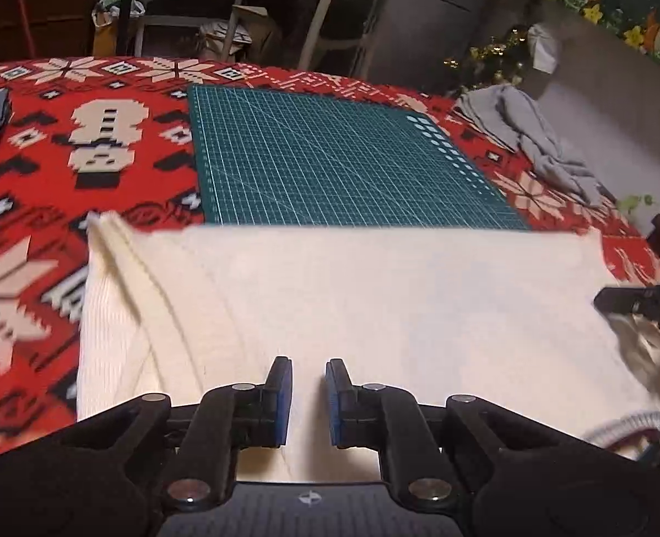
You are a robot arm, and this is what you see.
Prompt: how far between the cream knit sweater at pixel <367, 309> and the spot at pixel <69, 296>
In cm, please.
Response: 14.9

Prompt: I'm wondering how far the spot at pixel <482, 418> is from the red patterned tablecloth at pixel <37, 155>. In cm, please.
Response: 30.6

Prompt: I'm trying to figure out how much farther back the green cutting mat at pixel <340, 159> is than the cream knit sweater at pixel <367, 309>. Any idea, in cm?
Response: 13.0

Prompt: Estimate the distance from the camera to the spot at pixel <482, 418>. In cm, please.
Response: 8.8

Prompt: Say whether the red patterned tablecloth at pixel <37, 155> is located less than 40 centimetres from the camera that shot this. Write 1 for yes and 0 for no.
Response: 1

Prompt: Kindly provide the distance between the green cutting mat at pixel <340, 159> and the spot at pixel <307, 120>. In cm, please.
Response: 7.0

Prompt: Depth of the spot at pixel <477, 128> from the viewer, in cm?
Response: 53.4

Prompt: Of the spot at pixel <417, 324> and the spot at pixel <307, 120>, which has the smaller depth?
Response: spot at pixel <417, 324>

